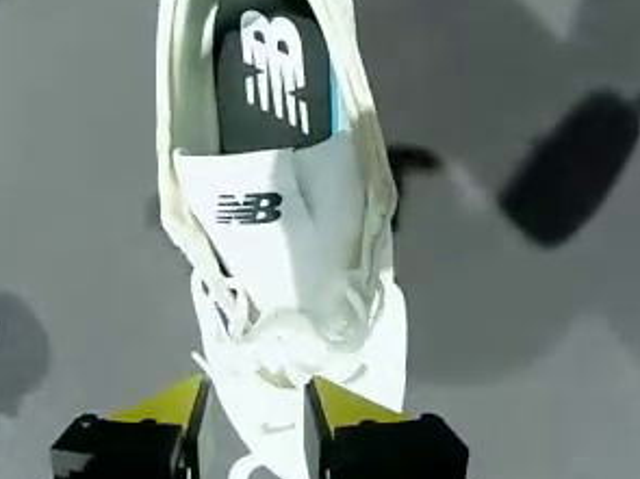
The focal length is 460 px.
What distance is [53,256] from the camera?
10.16 inches

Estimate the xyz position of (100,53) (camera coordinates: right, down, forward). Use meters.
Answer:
(-0.130, -0.111, 0.236)

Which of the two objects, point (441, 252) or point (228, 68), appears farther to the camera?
point (441, 252)

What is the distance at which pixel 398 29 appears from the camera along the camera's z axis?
0.237 metres

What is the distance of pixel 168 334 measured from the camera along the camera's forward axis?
26.7cm

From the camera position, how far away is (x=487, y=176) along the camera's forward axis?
0.826 feet

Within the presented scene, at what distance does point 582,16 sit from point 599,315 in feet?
0.643

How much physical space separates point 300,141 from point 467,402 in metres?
0.196

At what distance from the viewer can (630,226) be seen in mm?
258

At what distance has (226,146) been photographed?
0.718 feet

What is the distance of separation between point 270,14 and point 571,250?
224 mm

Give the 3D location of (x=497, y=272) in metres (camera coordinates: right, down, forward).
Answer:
(0.107, 0.020, 0.262)

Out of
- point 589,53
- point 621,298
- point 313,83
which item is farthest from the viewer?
point 621,298

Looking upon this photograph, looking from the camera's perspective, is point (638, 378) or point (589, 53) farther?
point (638, 378)

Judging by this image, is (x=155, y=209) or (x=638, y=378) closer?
(x=155, y=209)

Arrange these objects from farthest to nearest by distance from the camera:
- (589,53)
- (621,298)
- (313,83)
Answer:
1. (621,298)
2. (589,53)
3. (313,83)

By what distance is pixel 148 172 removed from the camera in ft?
0.820

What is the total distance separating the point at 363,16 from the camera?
0.772ft

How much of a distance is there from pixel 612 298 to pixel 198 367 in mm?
277

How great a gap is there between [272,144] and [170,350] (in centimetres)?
14.4

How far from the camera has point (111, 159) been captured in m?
0.248

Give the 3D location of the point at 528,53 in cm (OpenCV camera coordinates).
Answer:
(12.7, -10.9, 23.9)

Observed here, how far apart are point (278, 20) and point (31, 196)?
19.0cm
